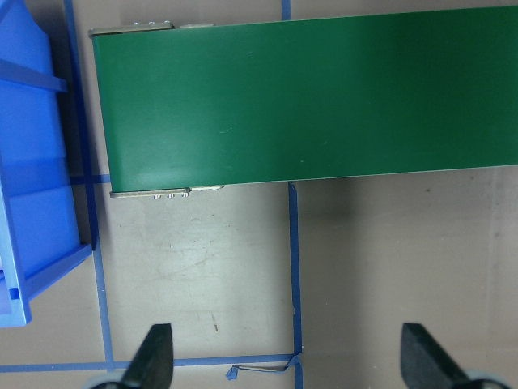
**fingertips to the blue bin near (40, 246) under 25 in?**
yep

